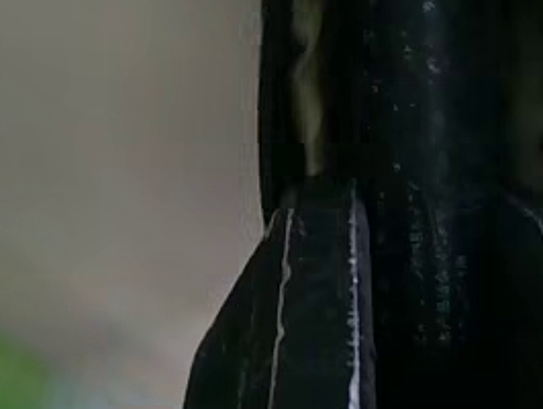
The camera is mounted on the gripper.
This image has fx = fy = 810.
Operator: What's the additional depth of pixel <115, 311> compared with pixel <486, 127>? Roughly is fine. Tell me briefly.
Robot: Roughly 44 millimeters.
Operator: What's the z-distance of pixel <386, 174> from the camera? Roughly is fine. Answer in a sentence.
Robot: It's 94 millimeters away.
Operator: What is the distance between the camera and the red marker at pixel <403, 31>? Roughly is fine. Tell me briefly.
Robot: Depth: 96 millimeters.
Operator: Depth estimate for pixel <499, 219>, please. Roughly is fine. Answer in a sentence.
Robot: It's 91 millimeters away.
